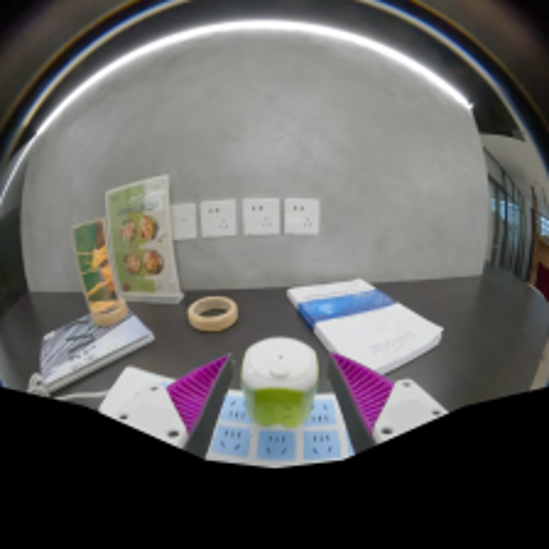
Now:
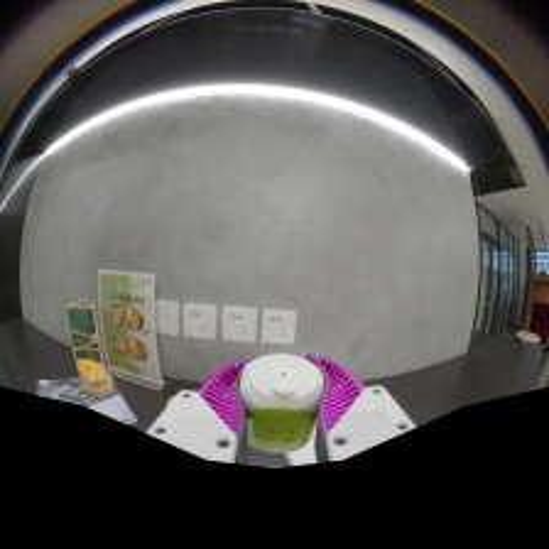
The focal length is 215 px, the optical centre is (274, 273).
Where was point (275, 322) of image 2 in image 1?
[299, 211]
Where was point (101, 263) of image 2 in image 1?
[108, 185]
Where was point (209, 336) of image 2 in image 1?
[230, 233]
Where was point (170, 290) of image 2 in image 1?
[184, 192]
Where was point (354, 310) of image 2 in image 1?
[374, 202]
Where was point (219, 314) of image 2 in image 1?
[239, 208]
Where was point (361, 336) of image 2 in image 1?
[383, 232]
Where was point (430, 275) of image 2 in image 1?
[442, 183]
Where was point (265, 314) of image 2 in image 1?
[288, 204]
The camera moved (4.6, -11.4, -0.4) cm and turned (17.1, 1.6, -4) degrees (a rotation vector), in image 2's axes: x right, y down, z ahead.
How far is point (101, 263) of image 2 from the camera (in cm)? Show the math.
Same point in image 1: (108, 185)
Lens distortion: too large to triangulate
Depth ≈ 48.3 cm
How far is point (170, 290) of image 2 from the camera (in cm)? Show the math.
Same point in image 1: (184, 192)
Lens distortion: too large to triangulate
Depth ≈ 51.2 cm
